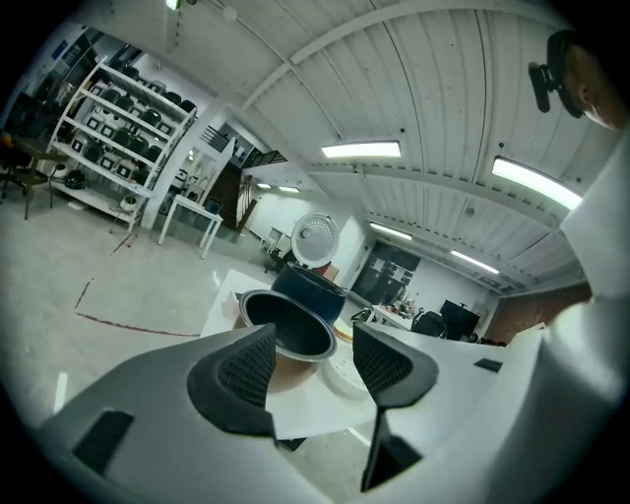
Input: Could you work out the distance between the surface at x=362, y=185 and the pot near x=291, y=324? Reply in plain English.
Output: From the surface at x=362, y=185 to the pot near x=291, y=324 it is 343.5 centimeters.
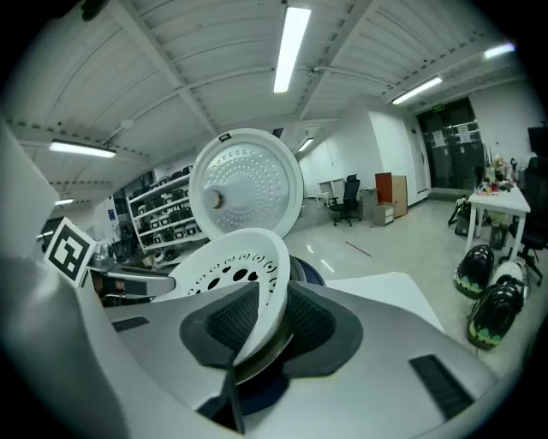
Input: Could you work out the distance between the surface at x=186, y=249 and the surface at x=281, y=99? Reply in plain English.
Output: From the surface at x=186, y=249 to the surface at x=281, y=99 it is 415.8 centimeters.
